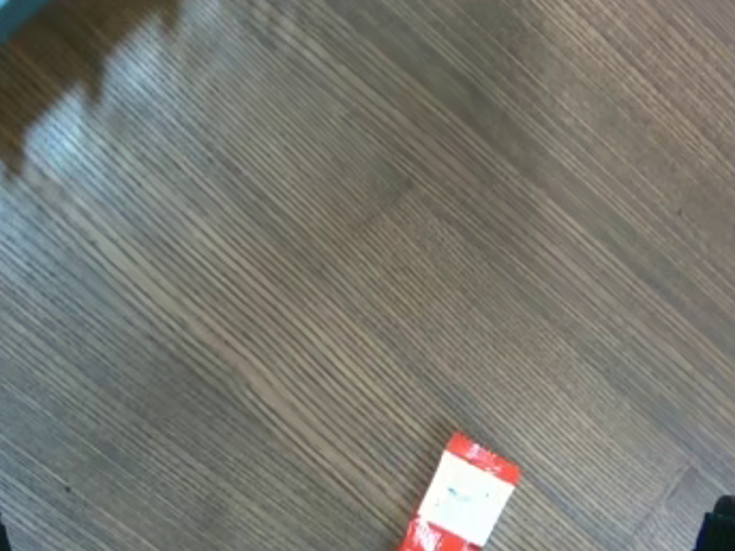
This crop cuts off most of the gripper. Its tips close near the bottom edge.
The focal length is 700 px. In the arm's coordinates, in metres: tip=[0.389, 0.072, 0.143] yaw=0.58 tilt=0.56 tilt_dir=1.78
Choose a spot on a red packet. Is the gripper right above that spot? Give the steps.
Red packet: at (472, 485)
Spot straight below the gripper: (256, 412)
Error right in the picture ≈ 0.080 m
Error up in the picture ≈ -0.029 m
Picture right, in the arm's axes = (cos(yaw), sin(yaw)) = (cos(0.58), sin(0.58)) = (0.836, 0.548)
Picture up, in the arm's axes = (-sin(yaw), cos(yaw)) = (-0.548, 0.836)
Move = error right · picture right + error up · picture up = 0.080 · (0.836, 0.548) + (-0.029) · (-0.548, 0.836) = (0.083, 0.020) m
Goal = tip + move = (0.389, 0.072) + (0.083, 0.020) = (0.472, 0.092) m
Length of the move = √(0.083² + 0.020²) = 0.085 m
Lined up (within 0.02 m)? 0.085 ≥ 0.02, so no
